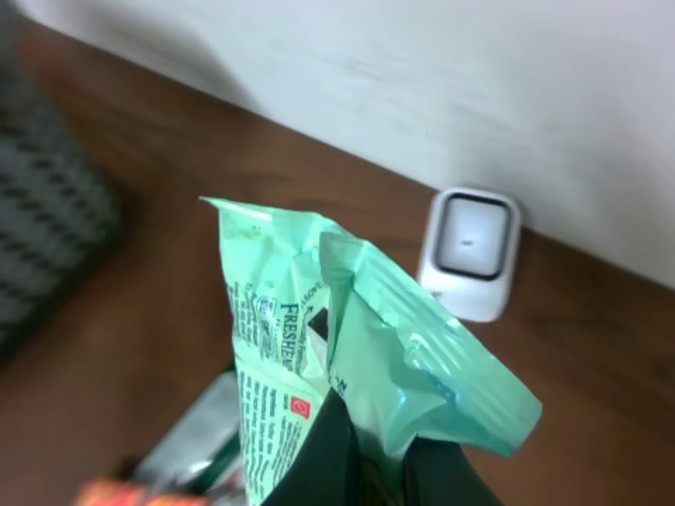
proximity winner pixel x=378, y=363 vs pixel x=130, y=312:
pixel x=378, y=363
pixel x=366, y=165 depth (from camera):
23 in
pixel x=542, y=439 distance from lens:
17 in
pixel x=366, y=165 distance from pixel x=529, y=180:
8 in
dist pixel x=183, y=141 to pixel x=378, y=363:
24 in
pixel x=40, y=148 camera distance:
16 in
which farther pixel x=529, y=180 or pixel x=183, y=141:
pixel x=183, y=141
